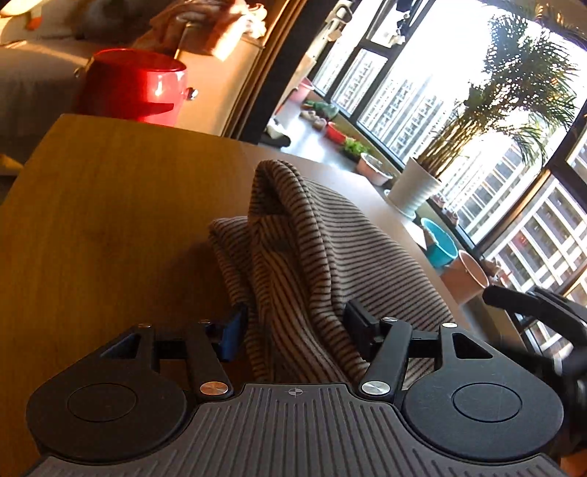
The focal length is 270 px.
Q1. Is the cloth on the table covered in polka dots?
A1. No, it has thin stripes.

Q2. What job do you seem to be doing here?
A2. Handling or folding a striped cloth.

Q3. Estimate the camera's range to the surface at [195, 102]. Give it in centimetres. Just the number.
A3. 68.3

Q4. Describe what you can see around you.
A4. A dark striped cloth lies bunched and folded on a wooden table, with your black gripper in front of it. Behind the table is a shiny red, round object, and to the right are potted plants beside large windows. Tall buildings are visible outside.

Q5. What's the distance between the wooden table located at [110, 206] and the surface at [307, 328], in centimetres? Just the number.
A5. 18.3

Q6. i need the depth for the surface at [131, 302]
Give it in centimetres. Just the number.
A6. 14.8

